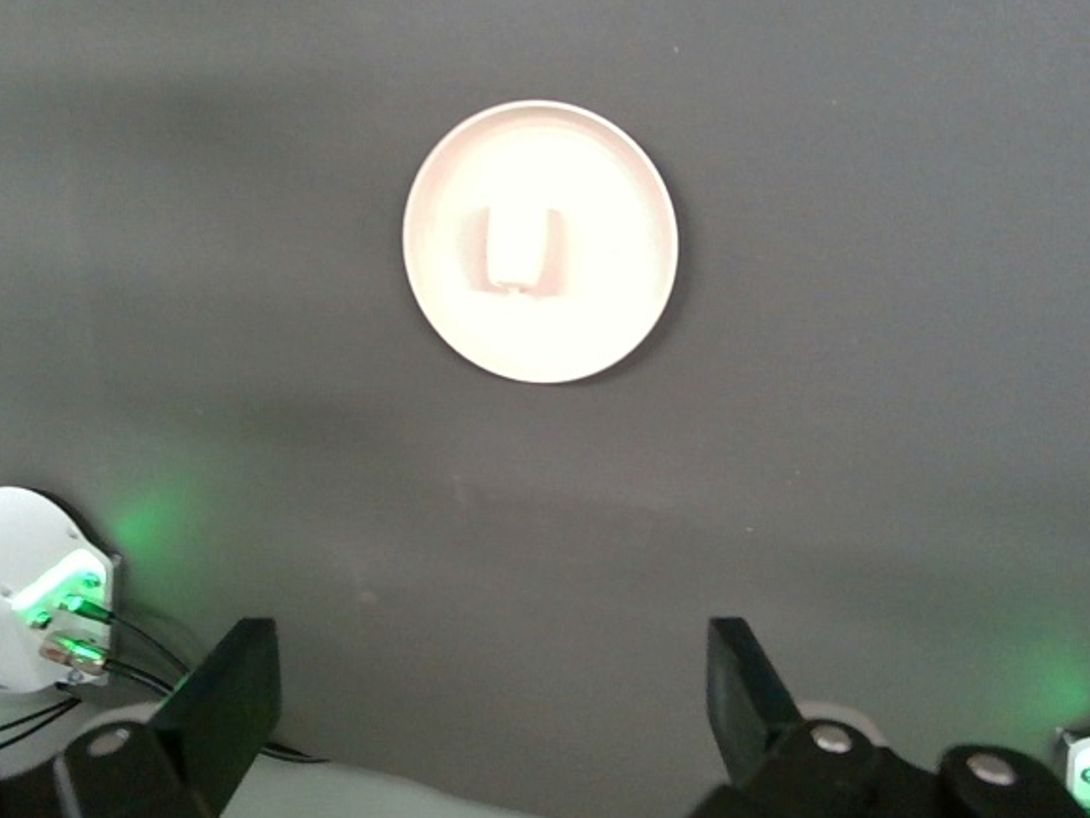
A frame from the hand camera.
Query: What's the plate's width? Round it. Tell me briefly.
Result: 20 centimetres or so.
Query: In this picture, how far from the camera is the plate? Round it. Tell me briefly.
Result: It's 52 centimetres away.
